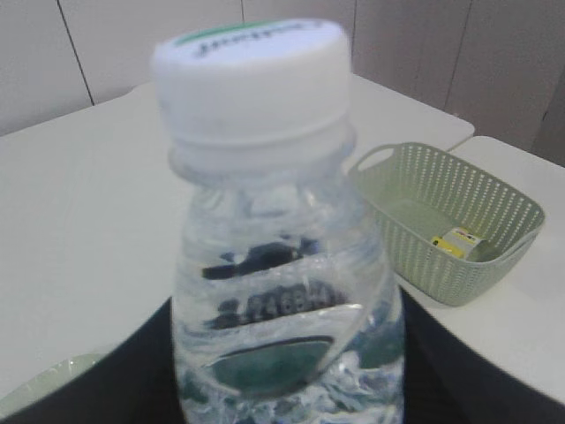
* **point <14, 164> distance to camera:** 0.75 meters
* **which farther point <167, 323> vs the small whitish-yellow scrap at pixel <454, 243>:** The small whitish-yellow scrap at pixel <454, 243>
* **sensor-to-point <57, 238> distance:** 0.61 meters
